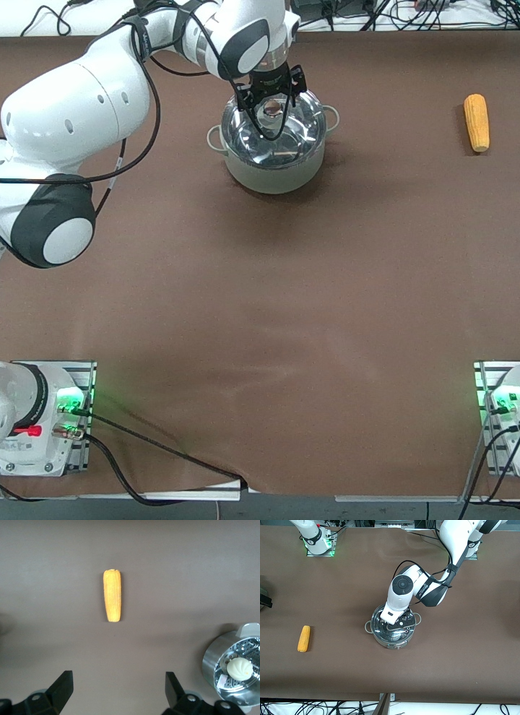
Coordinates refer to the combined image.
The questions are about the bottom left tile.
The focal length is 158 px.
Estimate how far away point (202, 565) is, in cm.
49.3
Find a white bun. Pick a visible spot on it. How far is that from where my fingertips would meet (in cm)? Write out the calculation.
Where the fingertips would meet: at (120, 675), depth: about 16.4 cm
White bun: at (239, 668), depth: about 51.5 cm
Ahead = object depth - fingertip depth = 51.5 - 16.4 = 35.1 cm
Right of the fingertips: about 37.1 cm
Down from the fingertips: about 10.6 cm
Distance = sqrt(ahead^2 + right^2 + down^2) = sqrt(35.1^2 + 37.1^2 + 10.6^2) = 52.2 cm
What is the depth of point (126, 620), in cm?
51.3
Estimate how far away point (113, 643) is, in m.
0.53
